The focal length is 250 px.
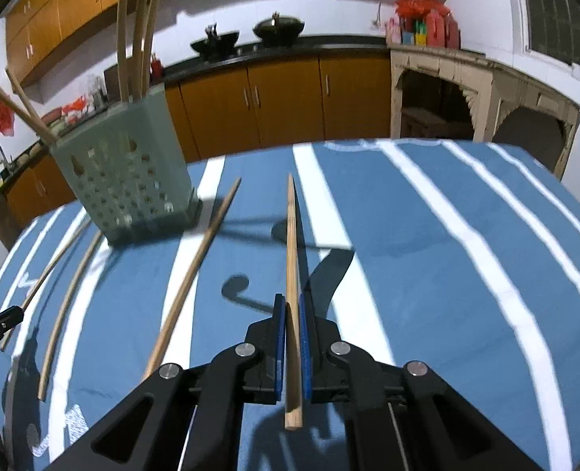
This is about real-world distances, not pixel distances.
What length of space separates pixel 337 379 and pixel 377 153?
32.3 cm

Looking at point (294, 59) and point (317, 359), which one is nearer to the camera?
point (317, 359)

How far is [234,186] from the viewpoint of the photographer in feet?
0.953

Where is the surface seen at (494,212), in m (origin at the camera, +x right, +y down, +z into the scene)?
(0.236, -0.027, 0.212)

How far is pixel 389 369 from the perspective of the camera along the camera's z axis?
0.070 meters

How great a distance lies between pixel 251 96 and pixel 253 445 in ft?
4.530

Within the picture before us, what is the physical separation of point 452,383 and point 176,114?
1502 mm

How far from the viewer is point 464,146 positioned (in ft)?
1.121

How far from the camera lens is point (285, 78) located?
3.653ft

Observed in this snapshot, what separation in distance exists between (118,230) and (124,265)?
4.4 centimetres

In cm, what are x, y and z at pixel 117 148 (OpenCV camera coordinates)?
(-15.2, -7.7, 16.9)

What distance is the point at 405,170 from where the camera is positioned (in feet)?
0.946

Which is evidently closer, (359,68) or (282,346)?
(282,346)

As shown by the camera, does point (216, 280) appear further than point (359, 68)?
No

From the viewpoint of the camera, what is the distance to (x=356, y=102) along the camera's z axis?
1.223 m

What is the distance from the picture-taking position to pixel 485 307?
5.46 inches

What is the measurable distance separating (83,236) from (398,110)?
4.740 feet

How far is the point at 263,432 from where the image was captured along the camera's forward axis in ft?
0.348

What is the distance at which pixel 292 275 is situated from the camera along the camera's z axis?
141mm

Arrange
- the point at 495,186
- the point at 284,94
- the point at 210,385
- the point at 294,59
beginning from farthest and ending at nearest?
the point at 284,94, the point at 294,59, the point at 495,186, the point at 210,385

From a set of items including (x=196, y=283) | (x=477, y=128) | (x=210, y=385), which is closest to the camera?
(x=210, y=385)

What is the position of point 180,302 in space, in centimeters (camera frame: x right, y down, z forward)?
(-8.7, 5.3, 17.7)

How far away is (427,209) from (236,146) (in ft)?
4.328
